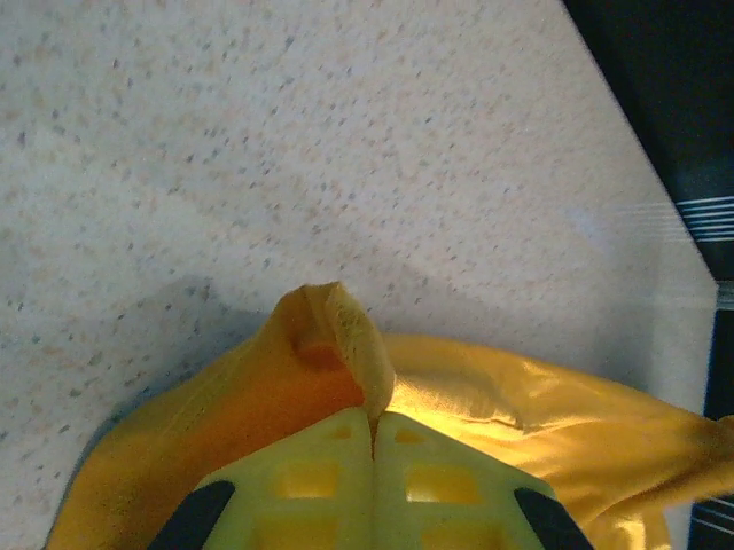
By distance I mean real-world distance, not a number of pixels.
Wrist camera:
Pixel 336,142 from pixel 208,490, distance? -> About 0.175 meters.
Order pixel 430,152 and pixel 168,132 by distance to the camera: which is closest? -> Pixel 168,132 sits closer.
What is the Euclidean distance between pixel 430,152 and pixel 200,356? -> Somewhere around 0.165 meters.
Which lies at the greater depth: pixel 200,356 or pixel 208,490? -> The farther one is pixel 200,356.
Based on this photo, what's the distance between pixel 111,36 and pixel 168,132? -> The distance is about 0.034 meters.
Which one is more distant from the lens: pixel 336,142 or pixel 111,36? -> Pixel 336,142 sits farther back.
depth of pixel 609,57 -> Approximately 0.414 meters.
